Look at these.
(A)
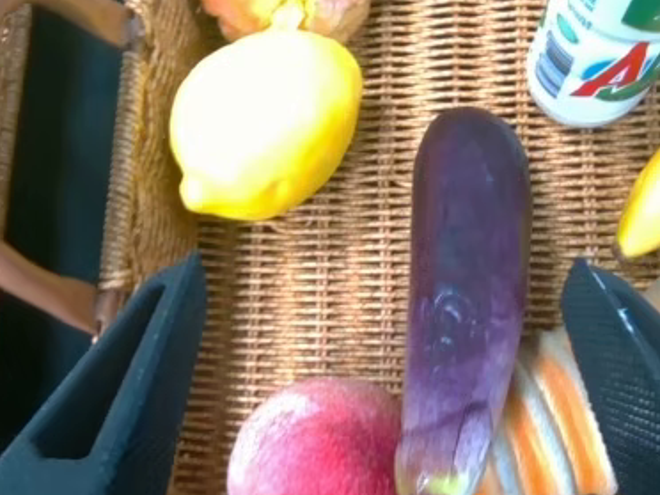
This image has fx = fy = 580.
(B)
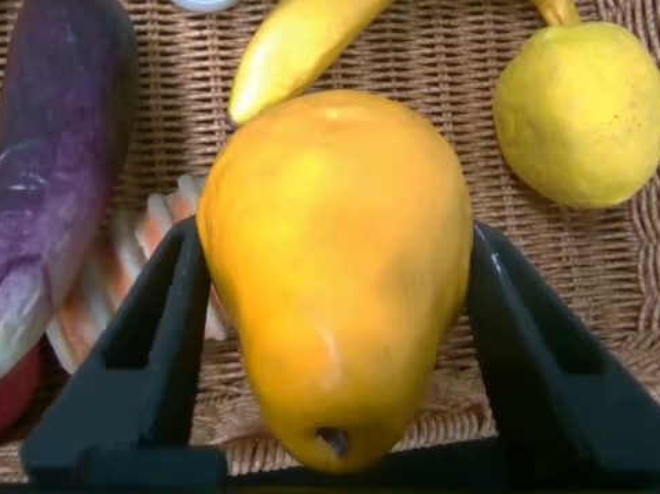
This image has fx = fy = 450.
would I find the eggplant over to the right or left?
Left.
